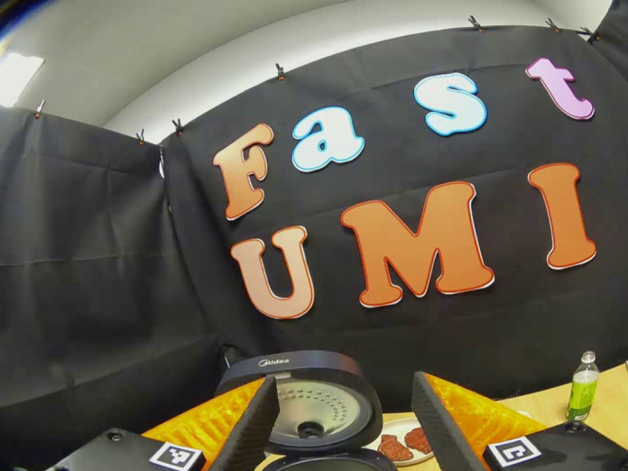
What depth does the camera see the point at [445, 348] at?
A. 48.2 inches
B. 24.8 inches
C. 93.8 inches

B

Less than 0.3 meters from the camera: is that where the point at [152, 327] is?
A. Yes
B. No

B

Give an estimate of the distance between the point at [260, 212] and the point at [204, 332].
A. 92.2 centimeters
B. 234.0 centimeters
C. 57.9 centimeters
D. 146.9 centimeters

C

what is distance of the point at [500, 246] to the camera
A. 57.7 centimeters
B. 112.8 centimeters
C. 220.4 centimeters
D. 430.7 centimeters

A

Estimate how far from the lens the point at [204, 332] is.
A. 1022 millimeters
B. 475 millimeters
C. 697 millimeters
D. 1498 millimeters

A

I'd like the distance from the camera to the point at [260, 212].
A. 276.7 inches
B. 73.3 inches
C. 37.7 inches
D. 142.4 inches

C

